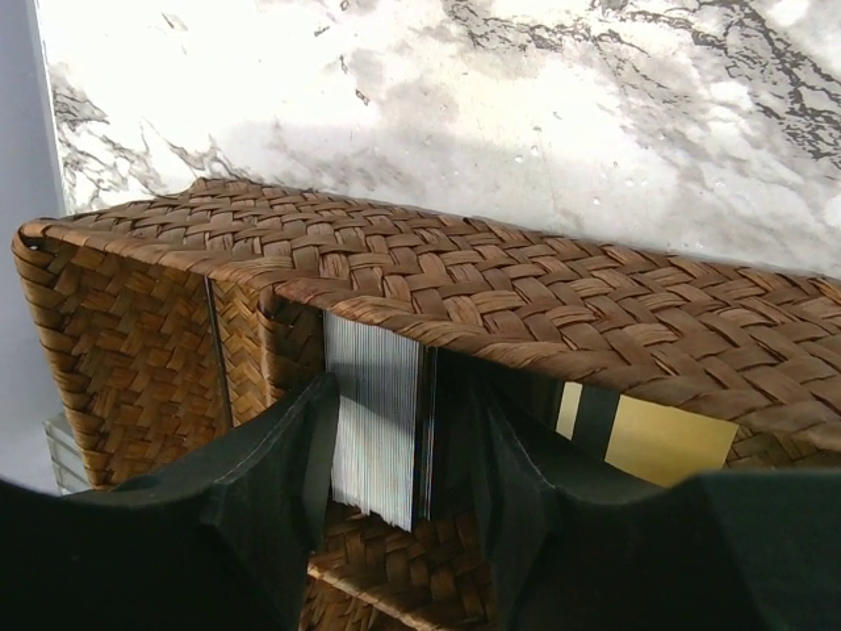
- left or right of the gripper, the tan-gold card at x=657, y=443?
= right
